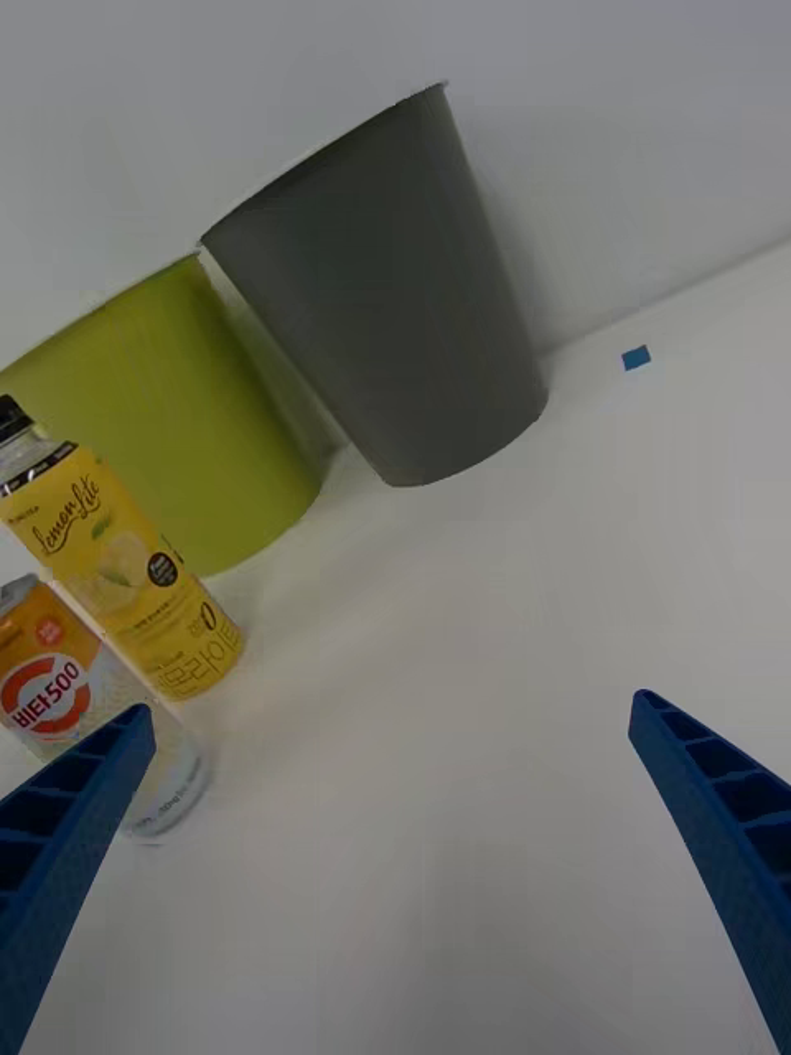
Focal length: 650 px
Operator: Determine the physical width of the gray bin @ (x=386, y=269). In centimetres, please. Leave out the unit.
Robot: 16.2
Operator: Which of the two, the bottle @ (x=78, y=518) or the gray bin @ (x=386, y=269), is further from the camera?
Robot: gray bin
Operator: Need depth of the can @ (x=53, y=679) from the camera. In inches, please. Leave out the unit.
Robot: 11.0
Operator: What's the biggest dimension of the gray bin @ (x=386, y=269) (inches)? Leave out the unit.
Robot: 9.0
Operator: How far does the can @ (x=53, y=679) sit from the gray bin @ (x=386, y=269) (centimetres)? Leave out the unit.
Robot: 30.1
